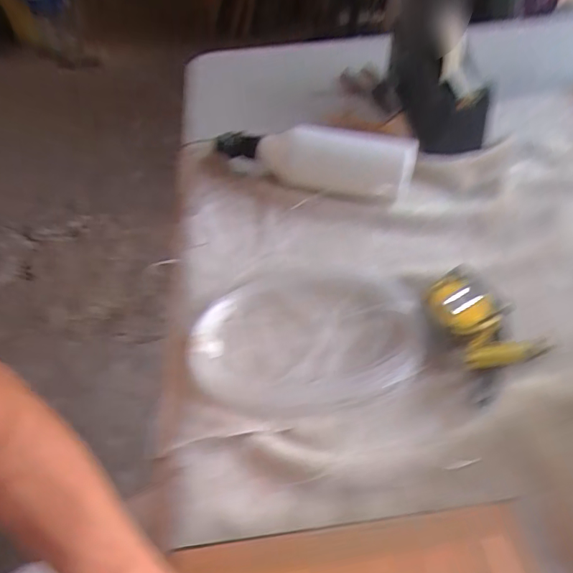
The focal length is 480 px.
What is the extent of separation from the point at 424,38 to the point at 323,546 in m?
0.639

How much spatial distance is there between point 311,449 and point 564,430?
0.207m

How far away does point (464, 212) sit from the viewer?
0.543m

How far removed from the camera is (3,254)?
1.616 metres

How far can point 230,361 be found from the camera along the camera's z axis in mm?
441

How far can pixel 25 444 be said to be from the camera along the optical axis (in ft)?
1.032

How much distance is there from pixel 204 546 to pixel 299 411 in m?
0.123

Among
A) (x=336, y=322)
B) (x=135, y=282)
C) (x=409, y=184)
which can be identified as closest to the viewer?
(x=336, y=322)

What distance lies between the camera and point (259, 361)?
440mm

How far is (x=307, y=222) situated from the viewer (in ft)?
1.795

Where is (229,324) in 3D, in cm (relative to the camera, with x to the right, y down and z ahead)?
(-5.6, 3.7, 46.5)

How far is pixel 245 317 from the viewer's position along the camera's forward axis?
1.531 ft

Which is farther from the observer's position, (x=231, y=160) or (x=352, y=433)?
(x=231, y=160)

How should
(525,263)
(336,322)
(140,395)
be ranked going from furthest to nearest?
(140,395), (525,263), (336,322)

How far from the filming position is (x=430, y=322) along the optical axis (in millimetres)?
431

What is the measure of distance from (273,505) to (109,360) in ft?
3.582

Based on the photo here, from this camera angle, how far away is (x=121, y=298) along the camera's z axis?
4.930 feet

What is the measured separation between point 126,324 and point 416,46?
3.436ft

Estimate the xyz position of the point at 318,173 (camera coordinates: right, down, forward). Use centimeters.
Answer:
(3.7, -13.2, 55.7)

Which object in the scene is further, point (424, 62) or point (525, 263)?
point (424, 62)

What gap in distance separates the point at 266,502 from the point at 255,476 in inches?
0.89

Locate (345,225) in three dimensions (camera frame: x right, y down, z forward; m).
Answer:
(0.067, -0.069, 0.540)

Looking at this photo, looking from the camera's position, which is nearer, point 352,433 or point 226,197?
point 352,433
